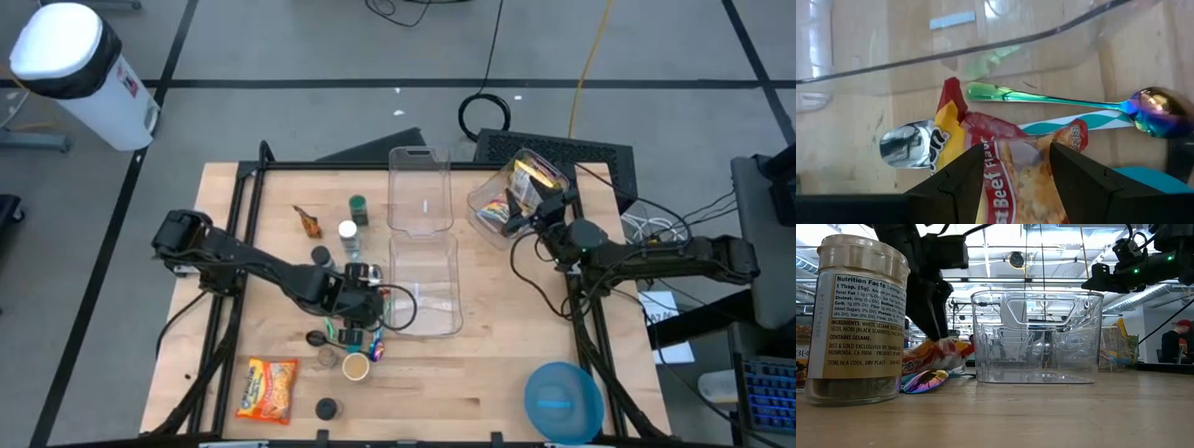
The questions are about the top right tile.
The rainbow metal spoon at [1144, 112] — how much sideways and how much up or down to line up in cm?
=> The sideways and vertical offset from the gripper's axis to the rainbow metal spoon at [1144, 112] is 9.1 cm right and 1.0 cm up.
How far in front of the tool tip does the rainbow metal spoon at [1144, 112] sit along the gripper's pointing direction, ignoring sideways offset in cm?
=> Only counting the approach direction, the rainbow metal spoon at [1144, 112] is forward of the fingertip plane by 3.3 cm.
